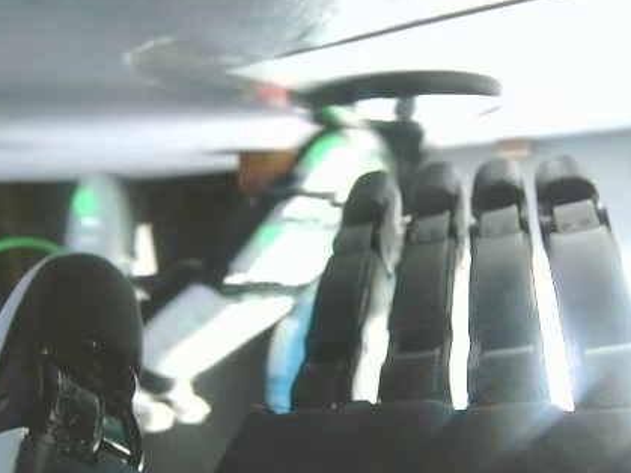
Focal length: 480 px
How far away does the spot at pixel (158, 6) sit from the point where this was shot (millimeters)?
121 mm
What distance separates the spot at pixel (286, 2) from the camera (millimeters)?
120 mm
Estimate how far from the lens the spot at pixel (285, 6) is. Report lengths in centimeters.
12.3 cm
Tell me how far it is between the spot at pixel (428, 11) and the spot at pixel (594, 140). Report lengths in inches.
17.3 in
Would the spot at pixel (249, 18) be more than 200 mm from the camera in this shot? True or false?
false
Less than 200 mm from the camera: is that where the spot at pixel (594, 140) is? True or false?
false
